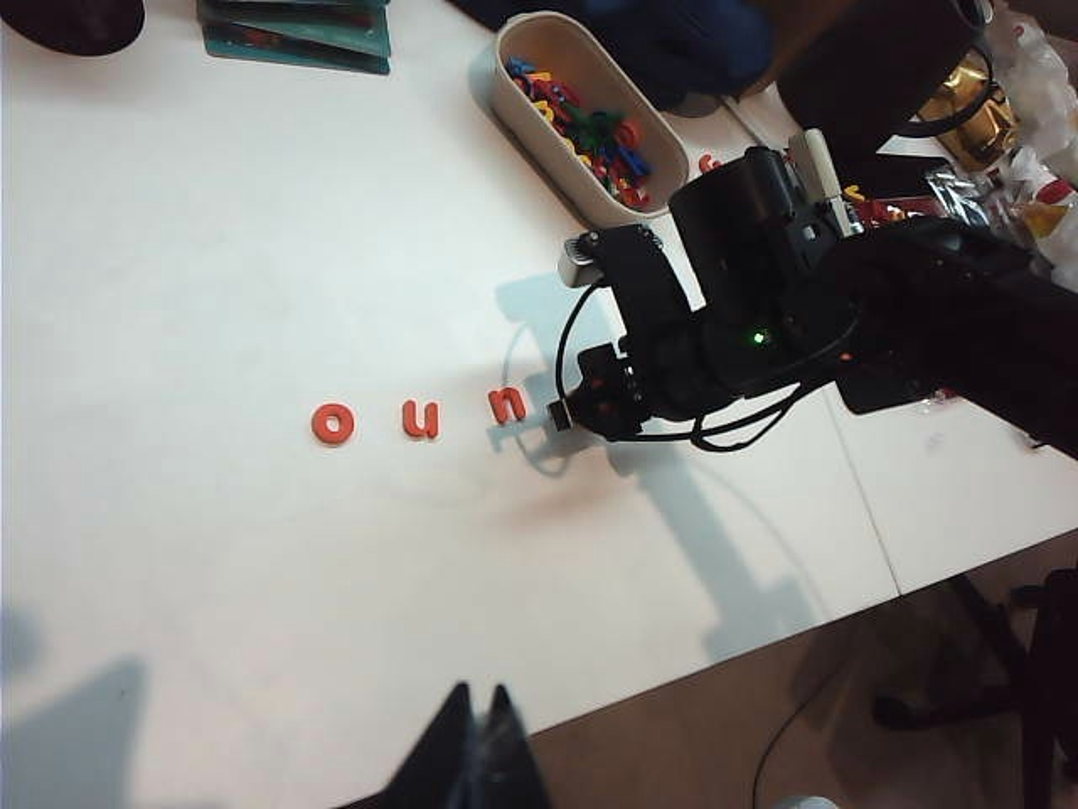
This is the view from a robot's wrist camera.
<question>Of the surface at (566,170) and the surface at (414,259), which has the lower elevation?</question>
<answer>surface at (414,259)</answer>
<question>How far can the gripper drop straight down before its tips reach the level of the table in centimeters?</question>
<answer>35.1</answer>
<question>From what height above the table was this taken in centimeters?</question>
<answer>44.6</answer>
